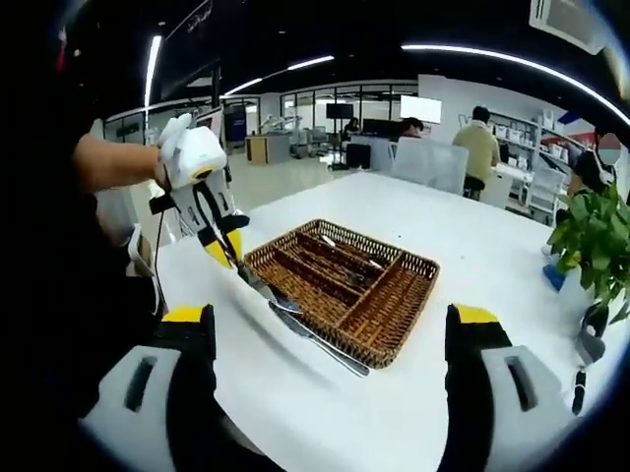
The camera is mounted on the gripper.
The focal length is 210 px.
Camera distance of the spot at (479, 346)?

0.05 metres

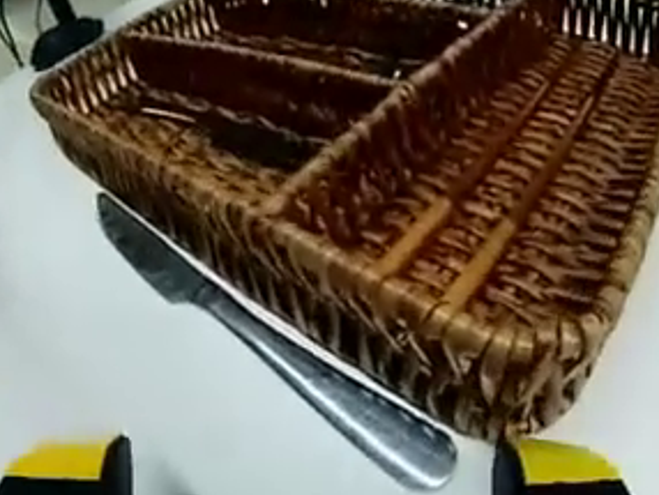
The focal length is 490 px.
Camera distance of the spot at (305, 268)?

0.13 metres

